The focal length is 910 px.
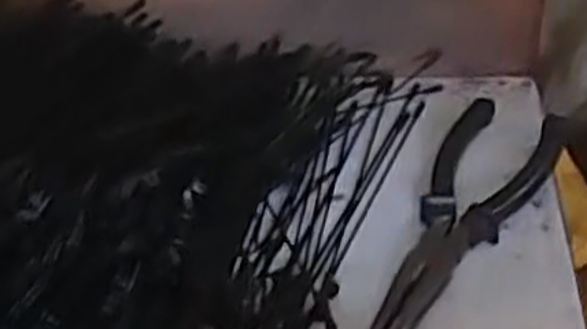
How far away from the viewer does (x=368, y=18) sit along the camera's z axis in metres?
0.571

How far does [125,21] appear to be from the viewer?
59.2 centimetres

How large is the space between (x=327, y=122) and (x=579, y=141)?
0.388 m

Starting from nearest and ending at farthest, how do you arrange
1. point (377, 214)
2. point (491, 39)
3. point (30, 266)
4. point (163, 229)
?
point (30, 266)
point (163, 229)
point (377, 214)
point (491, 39)

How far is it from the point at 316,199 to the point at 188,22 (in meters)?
0.164

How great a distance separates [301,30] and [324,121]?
84mm

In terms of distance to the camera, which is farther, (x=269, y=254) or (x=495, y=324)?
(x=269, y=254)

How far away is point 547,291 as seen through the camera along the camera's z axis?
1.441 ft

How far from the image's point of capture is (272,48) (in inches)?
23.54

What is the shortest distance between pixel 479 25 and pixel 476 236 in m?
0.162

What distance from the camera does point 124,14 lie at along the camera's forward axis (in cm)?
59.3

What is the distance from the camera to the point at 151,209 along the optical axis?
439 mm

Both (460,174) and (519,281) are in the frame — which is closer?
(519,281)

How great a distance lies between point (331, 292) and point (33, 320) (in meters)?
0.138

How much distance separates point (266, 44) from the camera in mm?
597

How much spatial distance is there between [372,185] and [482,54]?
138mm

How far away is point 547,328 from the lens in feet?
1.369

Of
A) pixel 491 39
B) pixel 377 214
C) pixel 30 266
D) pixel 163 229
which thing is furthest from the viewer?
pixel 491 39

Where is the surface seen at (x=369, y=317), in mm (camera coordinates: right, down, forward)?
(36, 71, 428)

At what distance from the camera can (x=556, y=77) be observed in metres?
0.809

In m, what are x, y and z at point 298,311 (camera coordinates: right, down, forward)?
(0.002, 0.070, 0.437)

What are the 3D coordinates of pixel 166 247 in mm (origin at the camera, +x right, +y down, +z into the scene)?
(-58, 38, 429)
